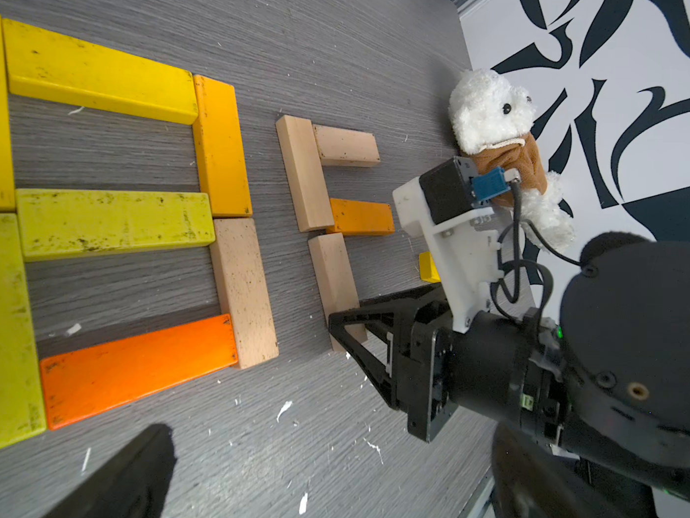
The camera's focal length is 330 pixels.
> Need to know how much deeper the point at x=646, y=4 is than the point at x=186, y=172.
The point at x=646, y=4 is 36.6 cm farther back.
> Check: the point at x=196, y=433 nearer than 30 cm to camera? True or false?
true
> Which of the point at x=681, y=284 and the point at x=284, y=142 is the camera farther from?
The point at x=284, y=142, I'd say.
